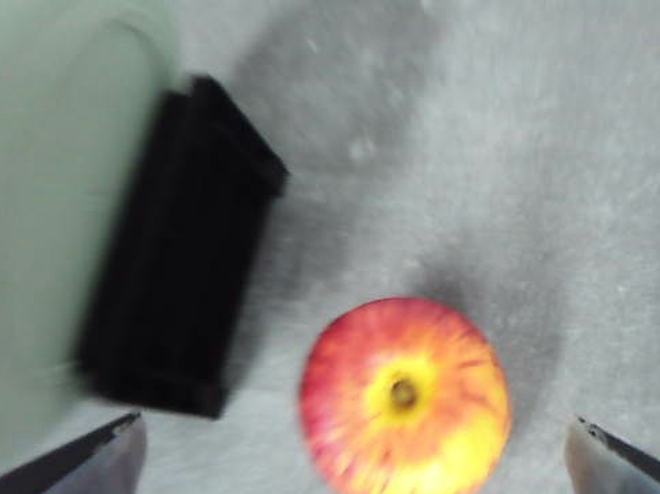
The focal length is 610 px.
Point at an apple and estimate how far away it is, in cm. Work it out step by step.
Pixel: (405, 398)
Endpoints: (300, 408), (510, 408)
Span in pixels = 510 - 300 = 210 px
True span ~ 6.7 cm
Depth = focal length * true span / span in pixels = 610 * 6.7 / 210 = 19.5 cm
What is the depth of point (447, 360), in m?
0.187
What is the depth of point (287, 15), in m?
0.312
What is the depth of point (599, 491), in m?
0.120
